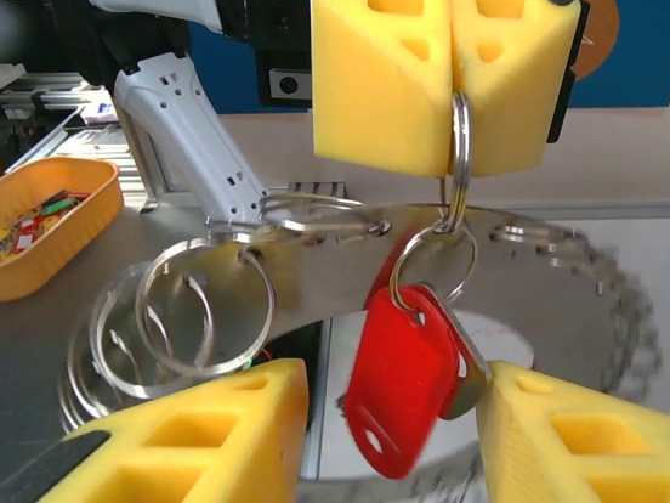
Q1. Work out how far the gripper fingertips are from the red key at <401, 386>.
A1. 0.5 cm

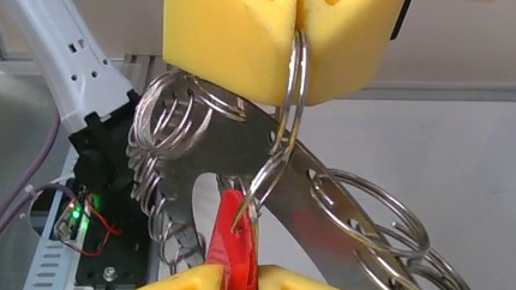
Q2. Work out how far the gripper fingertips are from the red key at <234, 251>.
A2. 0.8 cm

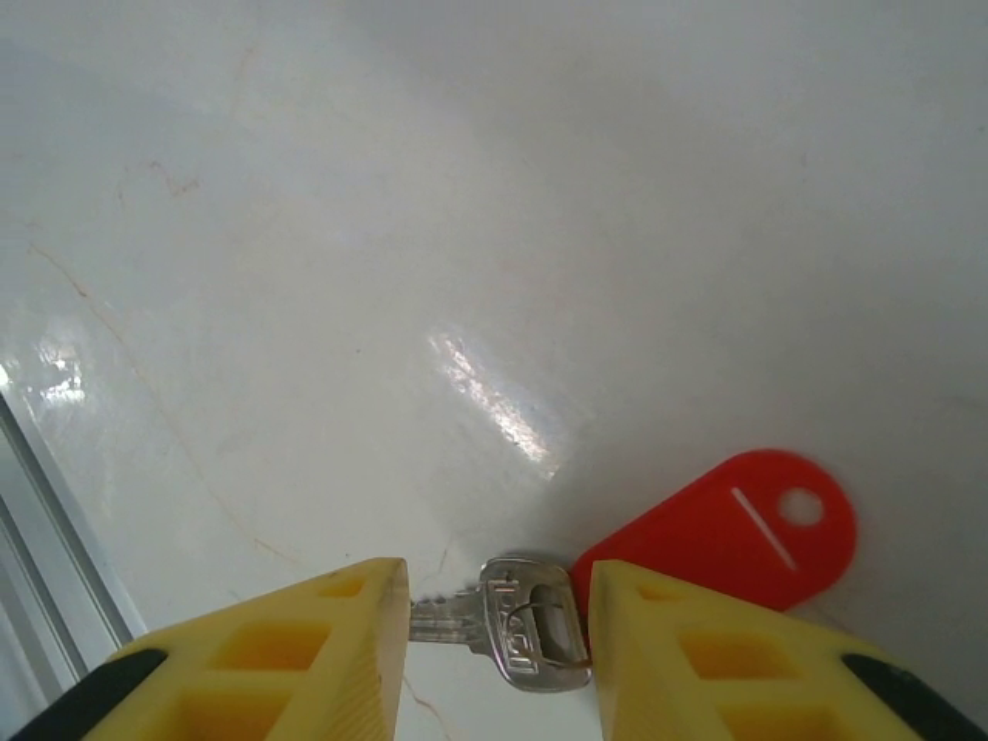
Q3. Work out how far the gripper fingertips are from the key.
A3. 1.6 cm

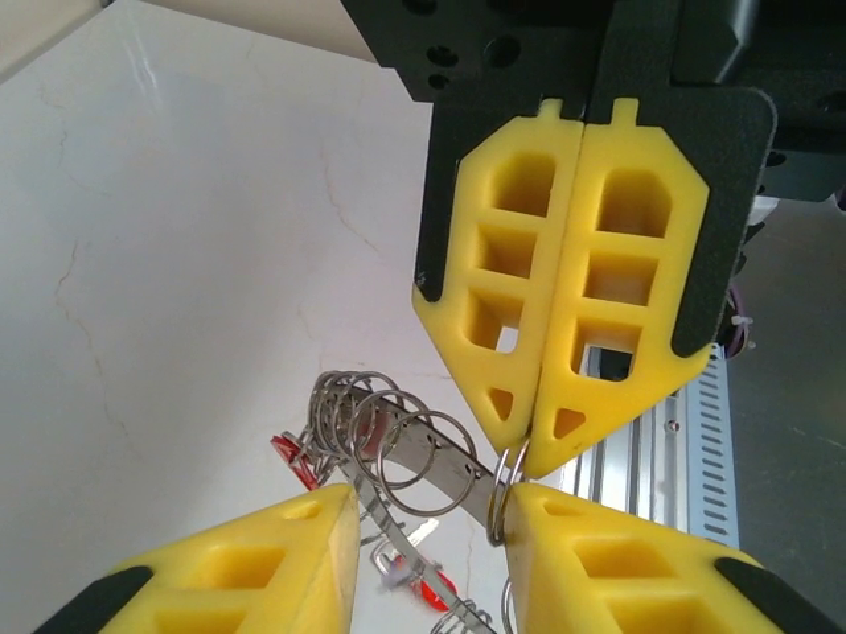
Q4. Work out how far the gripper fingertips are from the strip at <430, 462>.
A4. 3.2 cm

